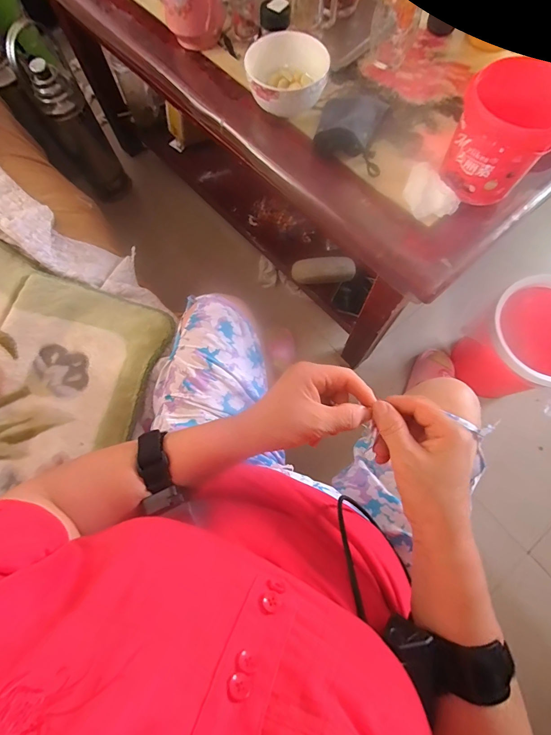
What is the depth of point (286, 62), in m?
0.53
